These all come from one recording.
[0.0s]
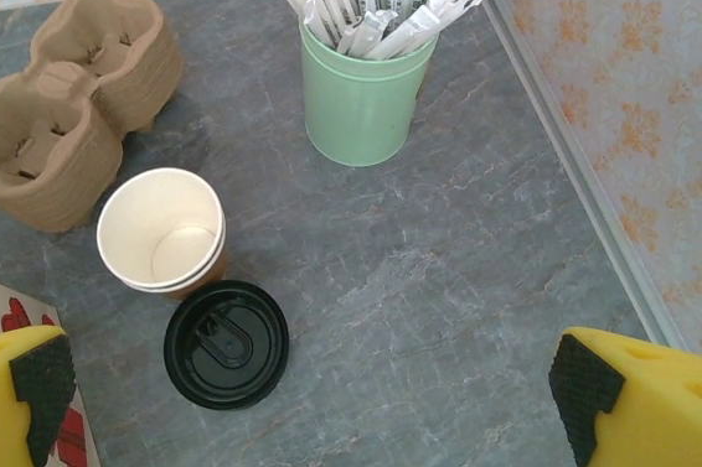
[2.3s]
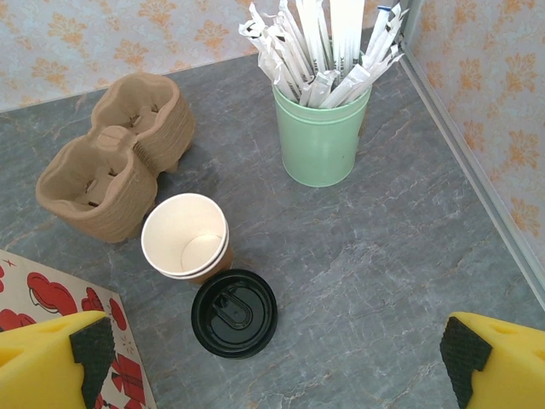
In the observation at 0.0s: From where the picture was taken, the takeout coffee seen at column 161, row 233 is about forty-two centimetres away.
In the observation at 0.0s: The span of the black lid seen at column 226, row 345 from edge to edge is nine centimetres.
